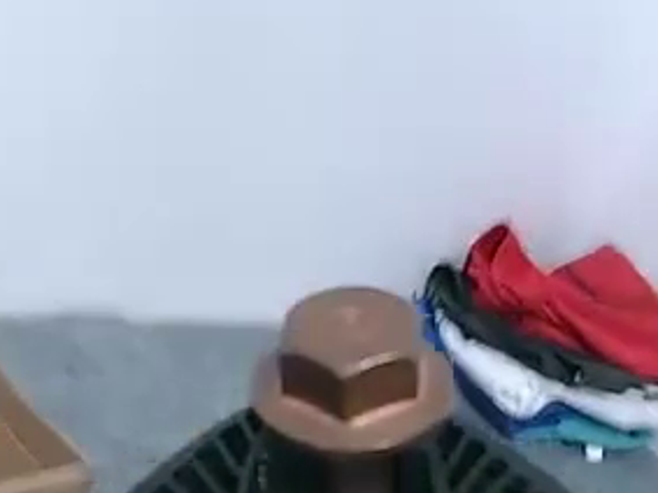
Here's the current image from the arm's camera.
the spot at pixel [329, 275] depth estimate (cm): 73.2
measured depth of the spot at pixel [431, 412] (cm): 11.1
which farther the spot at pixel [608, 289] or the spot at pixel [449, 12]: spot at pixel [608, 289]
the spot at pixel [549, 259]-the spot at pixel [594, 405] closer to camera: spot at pixel [594, 405]
